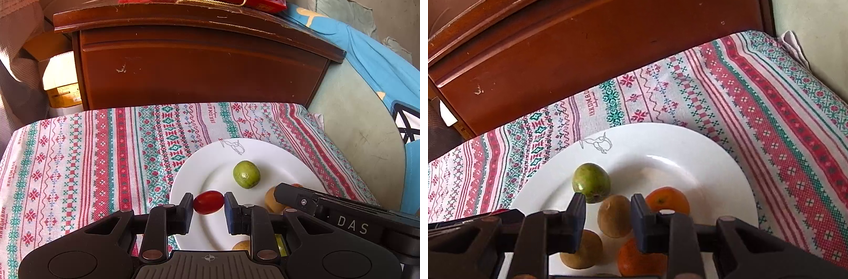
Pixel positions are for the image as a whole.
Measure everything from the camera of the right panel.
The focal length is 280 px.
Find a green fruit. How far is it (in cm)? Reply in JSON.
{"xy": [591, 182], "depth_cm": 20.6}
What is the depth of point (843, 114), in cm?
16.3
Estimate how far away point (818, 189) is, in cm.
14.6
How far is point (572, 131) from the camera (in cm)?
30.3
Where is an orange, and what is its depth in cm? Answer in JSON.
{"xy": [668, 200], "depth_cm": 16.9}
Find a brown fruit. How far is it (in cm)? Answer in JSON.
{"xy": [615, 218], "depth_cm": 17.9}
